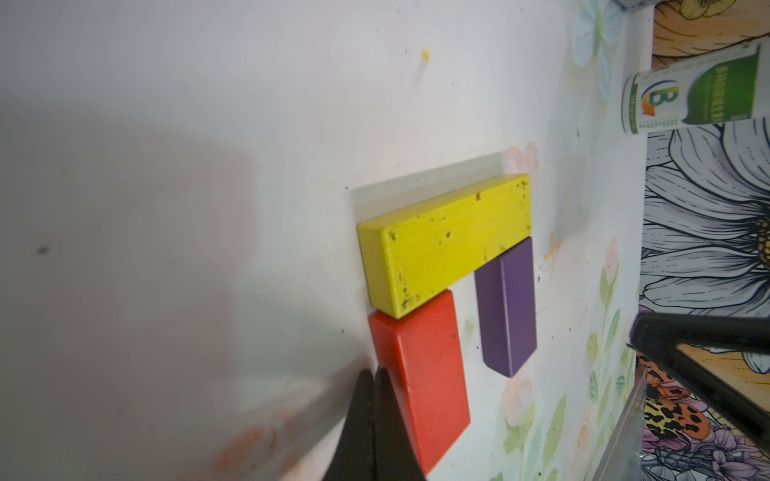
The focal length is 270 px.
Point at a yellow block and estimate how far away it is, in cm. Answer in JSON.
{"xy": [429, 243], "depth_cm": 8.9}
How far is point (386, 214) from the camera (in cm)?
9.7
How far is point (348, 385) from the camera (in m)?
0.096
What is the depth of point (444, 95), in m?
0.110
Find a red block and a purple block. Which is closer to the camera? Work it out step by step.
Red block: pixel (418, 339), depth ≈ 9.0 cm
Purple block: pixel (506, 274), depth ≈ 12.1 cm
Depths: 9.0 < 12.1
Closer to the camera: red block
